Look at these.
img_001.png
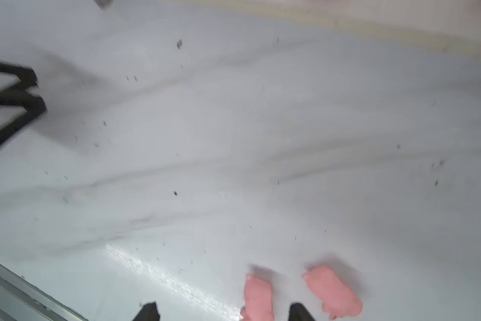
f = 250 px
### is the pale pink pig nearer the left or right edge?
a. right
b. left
a

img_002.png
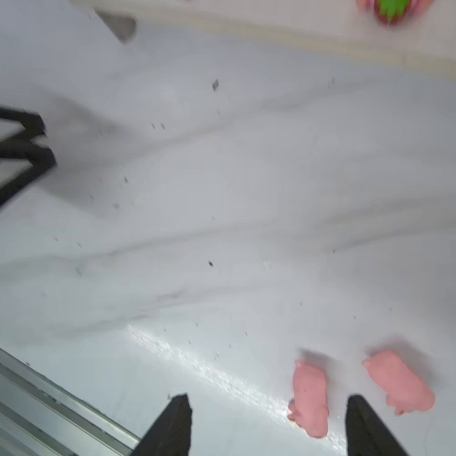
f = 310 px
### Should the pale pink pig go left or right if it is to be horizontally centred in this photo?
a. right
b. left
b

